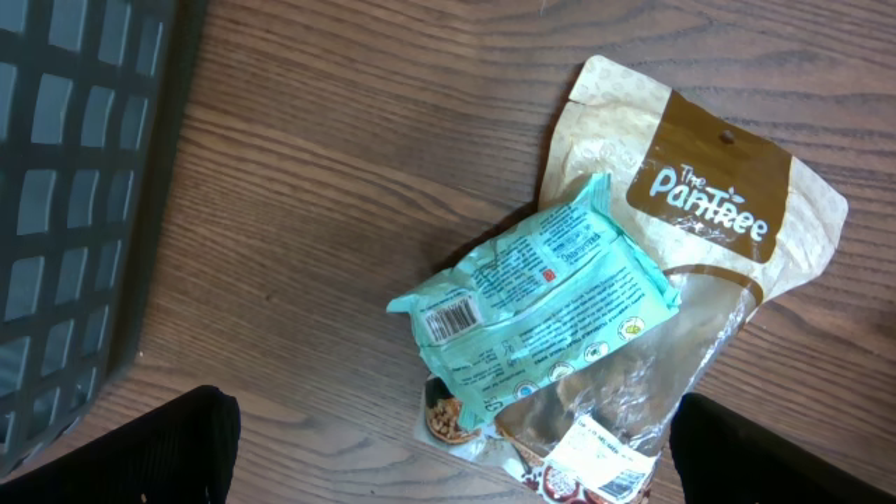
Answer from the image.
Input: How far from the tips of my gripper is the teal packet?
[A] 9 inches
[B] 5 inches
Output: B
